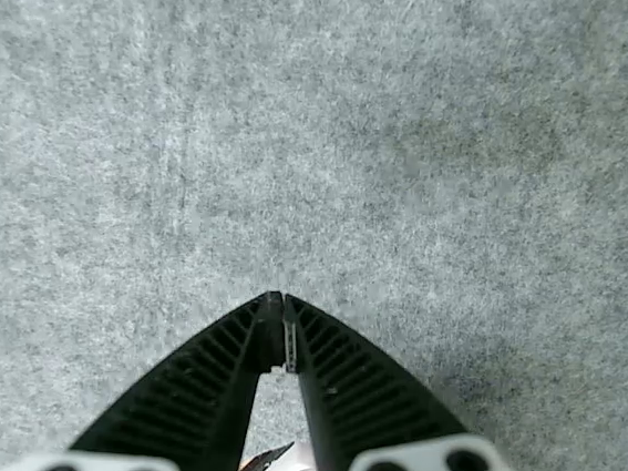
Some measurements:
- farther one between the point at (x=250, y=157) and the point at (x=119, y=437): point at (x=250, y=157)
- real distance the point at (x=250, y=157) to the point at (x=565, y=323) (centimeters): 13.3
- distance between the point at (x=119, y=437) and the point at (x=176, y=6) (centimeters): 12.7
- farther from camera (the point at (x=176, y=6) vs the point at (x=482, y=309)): point at (x=482, y=309)
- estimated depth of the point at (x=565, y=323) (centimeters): 19.4
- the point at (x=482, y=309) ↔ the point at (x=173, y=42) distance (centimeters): 14.4
